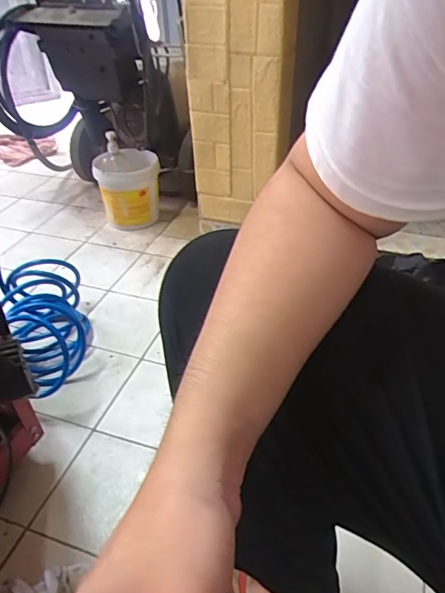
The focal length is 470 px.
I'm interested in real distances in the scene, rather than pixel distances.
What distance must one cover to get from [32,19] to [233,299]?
4.320 ft

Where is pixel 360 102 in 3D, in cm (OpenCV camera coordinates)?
(7.3, -10.3, 24.6)

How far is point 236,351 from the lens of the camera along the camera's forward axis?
0.277m

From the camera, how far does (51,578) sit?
2.084 ft

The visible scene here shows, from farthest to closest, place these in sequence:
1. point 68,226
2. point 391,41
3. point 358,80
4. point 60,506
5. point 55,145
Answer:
point 55,145, point 68,226, point 60,506, point 358,80, point 391,41

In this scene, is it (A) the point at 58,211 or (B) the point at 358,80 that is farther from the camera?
(A) the point at 58,211

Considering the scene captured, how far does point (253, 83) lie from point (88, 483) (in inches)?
37.85

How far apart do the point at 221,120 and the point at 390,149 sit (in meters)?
1.046

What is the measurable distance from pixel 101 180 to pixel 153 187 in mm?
158

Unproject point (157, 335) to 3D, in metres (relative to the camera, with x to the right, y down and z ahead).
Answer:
(-0.153, 0.091, 1.093)

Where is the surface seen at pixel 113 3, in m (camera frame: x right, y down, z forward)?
(-0.276, -0.741, 1.179)

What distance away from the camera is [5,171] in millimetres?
1950

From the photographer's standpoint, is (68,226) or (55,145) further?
(55,145)

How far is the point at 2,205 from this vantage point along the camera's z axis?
171.5cm

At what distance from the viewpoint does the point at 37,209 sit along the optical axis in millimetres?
1702

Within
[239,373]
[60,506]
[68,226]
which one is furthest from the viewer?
[68,226]

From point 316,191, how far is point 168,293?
163 millimetres

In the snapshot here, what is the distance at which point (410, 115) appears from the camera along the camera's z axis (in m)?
0.225

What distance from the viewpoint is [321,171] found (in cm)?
29.7

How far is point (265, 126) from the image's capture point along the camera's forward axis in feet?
3.866

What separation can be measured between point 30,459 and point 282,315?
0.737 m

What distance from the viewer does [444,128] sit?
8.75 inches

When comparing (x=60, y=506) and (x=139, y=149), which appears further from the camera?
(x=139, y=149)
